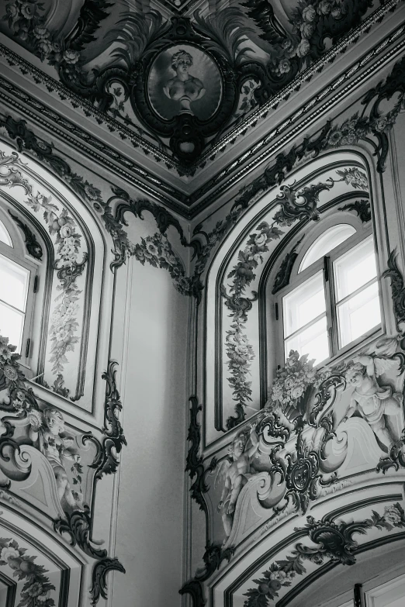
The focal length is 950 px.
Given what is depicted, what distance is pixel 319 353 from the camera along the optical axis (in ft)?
21.6

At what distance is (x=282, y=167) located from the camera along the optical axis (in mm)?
7242

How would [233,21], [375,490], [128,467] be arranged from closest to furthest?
[375,490] → [128,467] → [233,21]

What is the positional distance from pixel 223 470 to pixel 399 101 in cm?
275

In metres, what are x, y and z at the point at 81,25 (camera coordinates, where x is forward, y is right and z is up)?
(7.30, -0.93, 2.14)

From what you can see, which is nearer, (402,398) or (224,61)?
(402,398)

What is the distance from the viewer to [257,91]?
756cm

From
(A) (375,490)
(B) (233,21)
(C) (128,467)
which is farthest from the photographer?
(B) (233,21)

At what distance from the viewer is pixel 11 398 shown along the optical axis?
232 inches

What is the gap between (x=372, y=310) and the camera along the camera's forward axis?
20.6 ft

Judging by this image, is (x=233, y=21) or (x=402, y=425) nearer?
(x=402, y=425)

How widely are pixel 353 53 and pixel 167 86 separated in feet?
5.27

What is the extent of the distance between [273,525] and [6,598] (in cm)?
165

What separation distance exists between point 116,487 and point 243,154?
117 inches

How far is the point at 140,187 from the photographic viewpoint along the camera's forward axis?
7668 mm

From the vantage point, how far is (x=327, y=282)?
266 inches

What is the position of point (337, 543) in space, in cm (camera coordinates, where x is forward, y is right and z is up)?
(550, 78, -139)

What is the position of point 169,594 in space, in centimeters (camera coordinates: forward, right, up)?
(597, -21, -183)

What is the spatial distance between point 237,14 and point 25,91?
68.5 inches

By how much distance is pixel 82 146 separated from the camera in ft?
24.4

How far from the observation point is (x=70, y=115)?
294 inches

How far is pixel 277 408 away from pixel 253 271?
1.51m

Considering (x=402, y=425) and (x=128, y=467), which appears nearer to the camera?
(x=402, y=425)
